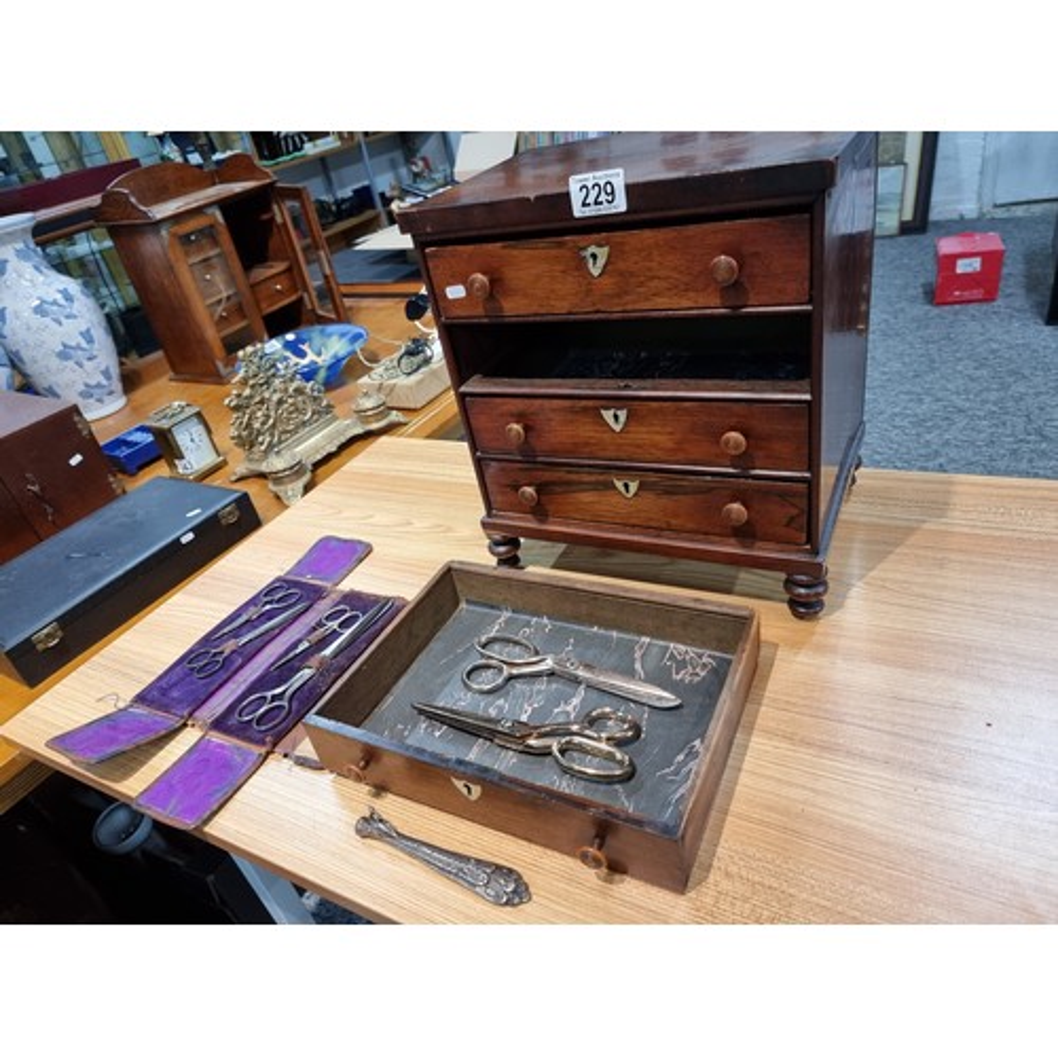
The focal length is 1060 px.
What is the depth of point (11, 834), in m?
1.262
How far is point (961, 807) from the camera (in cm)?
75.7
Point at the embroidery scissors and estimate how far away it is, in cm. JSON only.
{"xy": [555, 739], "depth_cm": 83.5}
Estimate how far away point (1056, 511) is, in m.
0.987
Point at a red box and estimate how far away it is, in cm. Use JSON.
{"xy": [968, 267], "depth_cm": 244.0}
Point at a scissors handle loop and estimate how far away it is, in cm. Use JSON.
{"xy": [595, 752], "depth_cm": 82.7}
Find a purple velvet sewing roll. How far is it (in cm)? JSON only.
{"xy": [219, 640], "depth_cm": 104.8}
